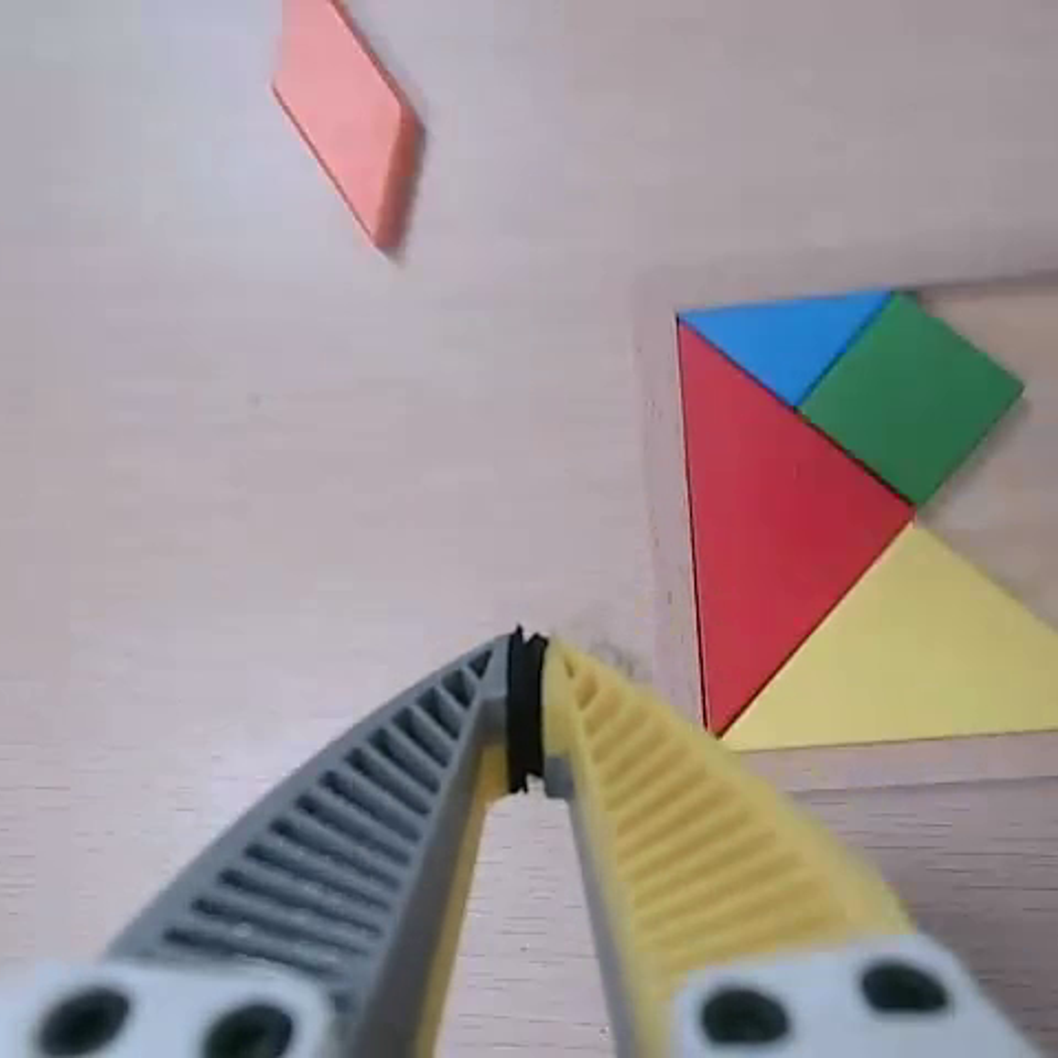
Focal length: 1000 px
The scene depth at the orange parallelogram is 248mm.
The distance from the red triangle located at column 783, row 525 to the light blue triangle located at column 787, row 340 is 43mm.
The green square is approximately 36mm in width.
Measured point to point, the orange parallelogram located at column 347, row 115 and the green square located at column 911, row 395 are 152mm apart.
